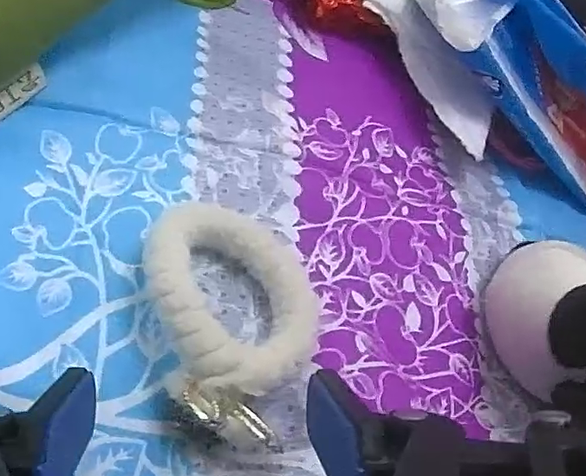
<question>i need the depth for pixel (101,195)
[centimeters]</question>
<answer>20.3 cm.</answer>
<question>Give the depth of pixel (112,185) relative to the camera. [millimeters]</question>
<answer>206 mm.</answer>
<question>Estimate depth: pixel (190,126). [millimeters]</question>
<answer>233 mm.</answer>
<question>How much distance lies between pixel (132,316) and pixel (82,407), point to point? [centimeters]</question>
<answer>7.0 cm.</answer>
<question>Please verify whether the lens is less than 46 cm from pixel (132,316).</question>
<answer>Yes.</answer>
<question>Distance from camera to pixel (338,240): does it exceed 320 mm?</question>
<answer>No.</answer>
